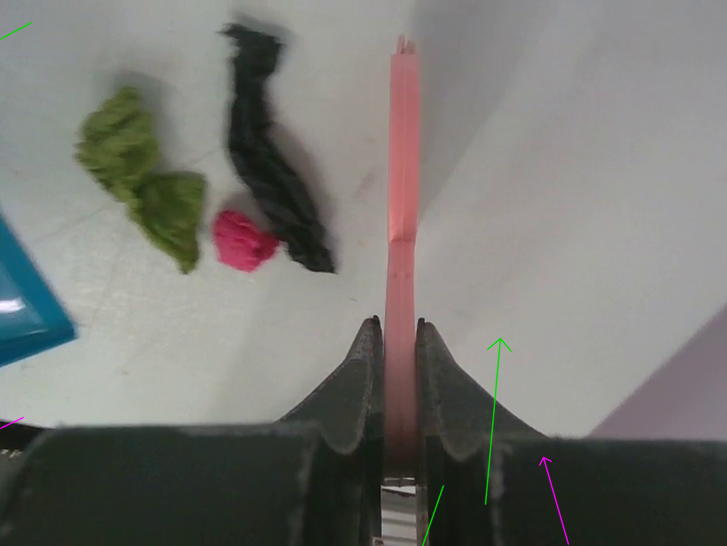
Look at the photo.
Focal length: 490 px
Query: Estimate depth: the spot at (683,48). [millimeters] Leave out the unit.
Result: 256
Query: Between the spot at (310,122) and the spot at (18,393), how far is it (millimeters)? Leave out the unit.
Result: 271
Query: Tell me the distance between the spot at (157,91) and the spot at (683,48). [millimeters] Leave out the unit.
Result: 280
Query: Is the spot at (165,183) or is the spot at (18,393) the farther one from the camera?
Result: spot at (18,393)
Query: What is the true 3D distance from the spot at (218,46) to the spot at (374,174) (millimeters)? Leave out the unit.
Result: 101
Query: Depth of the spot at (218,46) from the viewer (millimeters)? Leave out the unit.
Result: 236
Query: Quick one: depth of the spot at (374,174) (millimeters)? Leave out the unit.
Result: 281
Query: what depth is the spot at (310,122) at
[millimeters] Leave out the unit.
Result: 261
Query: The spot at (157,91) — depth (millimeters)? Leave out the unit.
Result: 245
